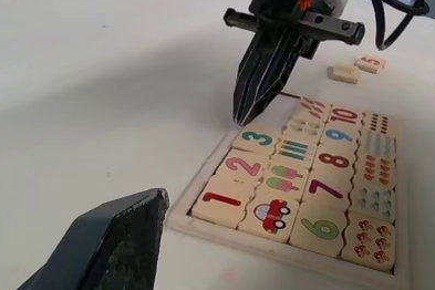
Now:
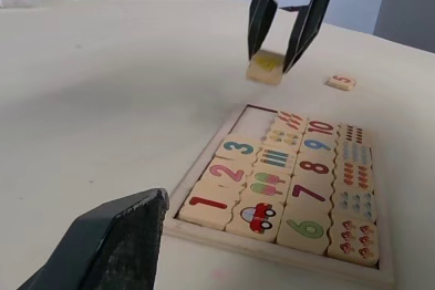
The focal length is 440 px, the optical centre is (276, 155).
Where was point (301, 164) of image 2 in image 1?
[321, 157]
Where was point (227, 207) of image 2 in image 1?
[241, 204]
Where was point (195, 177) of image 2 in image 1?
[210, 171]
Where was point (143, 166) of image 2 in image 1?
[160, 158]
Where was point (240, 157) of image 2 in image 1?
[258, 149]
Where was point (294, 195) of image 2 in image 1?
[311, 191]
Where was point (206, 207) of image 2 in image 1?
[219, 204]
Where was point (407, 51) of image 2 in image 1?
out of view
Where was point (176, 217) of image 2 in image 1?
[189, 214]
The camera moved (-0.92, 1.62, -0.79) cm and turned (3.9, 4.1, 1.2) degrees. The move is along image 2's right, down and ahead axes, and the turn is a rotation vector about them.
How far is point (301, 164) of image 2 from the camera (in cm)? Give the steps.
Match in image 1: (321, 157)
Lens distortion: small
Corrected for the turn = (321, 157) rotated by (-3.9, -4.1, -1.2) degrees = (290, 186)
Parallax in y = 186 − 164 = 22 px
Pixels from centre = 186 − 155 = 31 px
Depth = (focal length × move down − pixels from centre × move ahead) / parallax = (440 × 1.62 − 31 × (-0.79)) / 22 = (712.8 − (-24.49)) / 22 = 737.29 / 22 = 33.5 cm
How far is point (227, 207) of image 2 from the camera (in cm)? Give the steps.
Match in image 1: (241, 204)
Lens distortion: small
Corrected for the turn = (241, 204) rotated by (-3.9, -4.1, -1.2) degrees = (210, 236)
Parallax in y = 236 − 207 = 29 px
Pixels from centre = 236 − 155 = 81 px
Depth = (focal length × move down − pixels from centre × move ahead) / parallax = (440 × 1.62 − 81 × (-0.79)) / 29 = (712.8 − (-63.99)) / 29 = 776.79 / 29 = 26.8 cm
